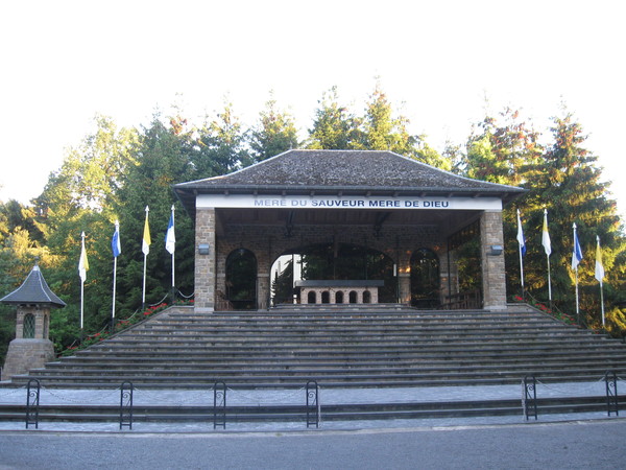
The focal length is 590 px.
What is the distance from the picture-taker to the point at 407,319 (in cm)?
1941

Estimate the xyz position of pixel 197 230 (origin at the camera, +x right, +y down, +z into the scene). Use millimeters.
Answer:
(-4075, -166, 20828)

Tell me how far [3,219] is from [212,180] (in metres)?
32.2

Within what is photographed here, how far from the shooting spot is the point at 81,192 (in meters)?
43.3

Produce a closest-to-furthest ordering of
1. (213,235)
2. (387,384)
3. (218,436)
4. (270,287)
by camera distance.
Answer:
(218,436), (387,384), (213,235), (270,287)

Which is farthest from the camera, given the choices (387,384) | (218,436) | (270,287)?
(270,287)

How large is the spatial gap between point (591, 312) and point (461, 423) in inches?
796

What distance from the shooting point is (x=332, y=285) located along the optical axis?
923 inches

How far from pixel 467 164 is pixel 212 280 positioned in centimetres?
2797

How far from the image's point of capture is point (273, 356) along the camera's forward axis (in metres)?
16.7

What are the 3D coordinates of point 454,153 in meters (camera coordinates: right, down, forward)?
(12.01, -6.96, 50.06)

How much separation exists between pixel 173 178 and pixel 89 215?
9.37m

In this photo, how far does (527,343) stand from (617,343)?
2853mm

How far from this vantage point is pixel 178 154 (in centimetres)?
3416

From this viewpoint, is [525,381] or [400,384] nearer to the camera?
[525,381]

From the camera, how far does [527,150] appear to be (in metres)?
36.3

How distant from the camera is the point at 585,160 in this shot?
1126 inches

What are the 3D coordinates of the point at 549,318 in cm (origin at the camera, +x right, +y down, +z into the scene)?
(796, 279, 1984)

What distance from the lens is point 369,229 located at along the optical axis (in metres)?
27.3

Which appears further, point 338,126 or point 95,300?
point 338,126

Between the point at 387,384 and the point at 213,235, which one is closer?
the point at 387,384

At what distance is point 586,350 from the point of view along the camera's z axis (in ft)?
58.1

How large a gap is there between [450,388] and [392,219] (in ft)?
41.9
